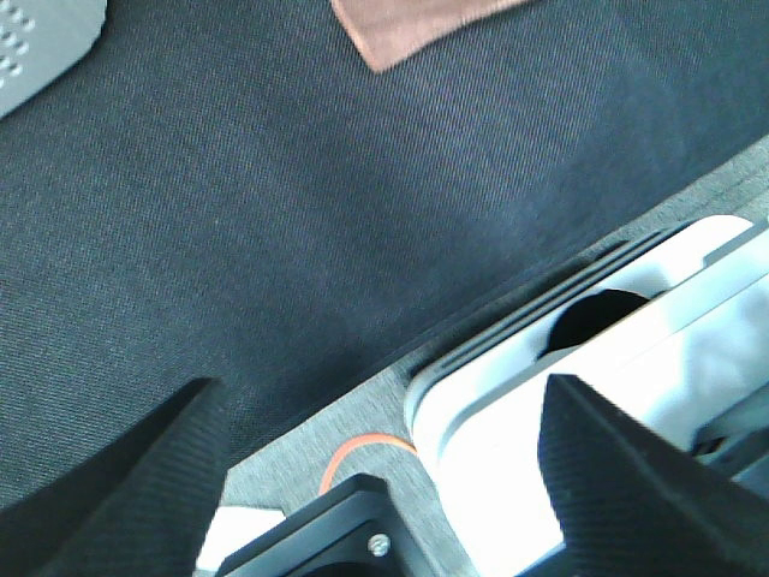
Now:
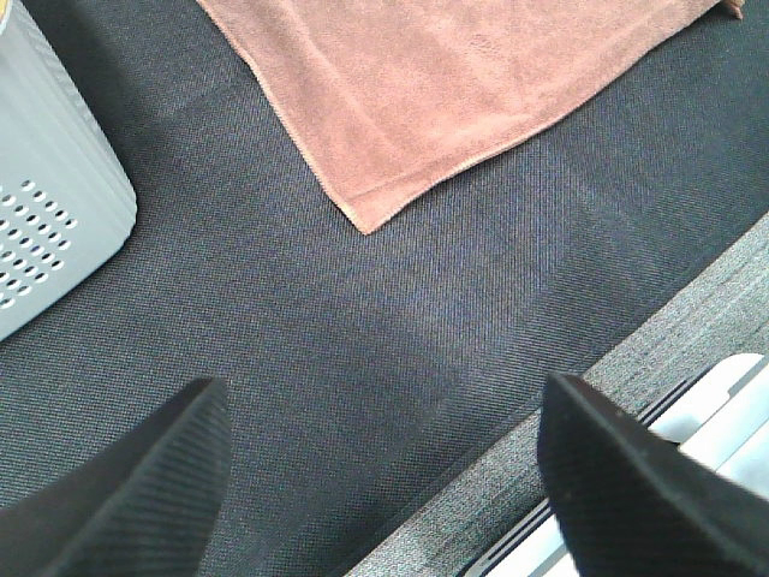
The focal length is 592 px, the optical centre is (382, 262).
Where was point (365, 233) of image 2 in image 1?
[376, 72]
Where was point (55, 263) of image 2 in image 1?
[13, 68]
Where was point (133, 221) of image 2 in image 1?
[103, 18]
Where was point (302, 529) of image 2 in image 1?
[283, 372]
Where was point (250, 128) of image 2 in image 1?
out of view
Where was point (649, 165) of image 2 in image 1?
[709, 28]
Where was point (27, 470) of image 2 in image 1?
out of view
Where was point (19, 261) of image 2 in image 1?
out of view
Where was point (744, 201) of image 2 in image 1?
out of view
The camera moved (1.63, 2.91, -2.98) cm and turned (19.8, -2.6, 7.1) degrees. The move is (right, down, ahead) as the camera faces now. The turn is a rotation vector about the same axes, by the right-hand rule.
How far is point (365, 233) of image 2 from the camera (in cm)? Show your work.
Same point in image 1: (376, 72)
Lens distortion: small
With the camera's turn undone = (376, 72) rotated by (-19.8, 2.6, -7.1) degrees = (393, 283)
Parallax in y = 283 - 233 = 50 px
Pixels from centre = 283 - 262 = 21 px
Depth = (focal length * move down - pixels from centre * move ahead) / parallax = (592 * 2.91 - 21 * (-2.98)) / 50 = (1722.72 - (-62.58)) / 50 = 1785.3 / 50 = 35.7 cm
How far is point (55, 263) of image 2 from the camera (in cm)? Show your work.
Same point in image 1: (13, 68)
Lens distortion: small
With the camera's turn undone = (13, 68) rotated by (-19.8, 2.6, -7.1) degrees = (55, 323)
Parallax in y = 323 - 263 = 60 px
Pixels from centre = 323 - 262 = 61 px
Depth = (focal length * move down - pixels from centre * move ahead) / parallax = (592 * 2.91 - 61 * (-2.98)) / 60 = (1722.72 - (-181.78)) / 60 = 1904.5 / 60 = 31.7 cm
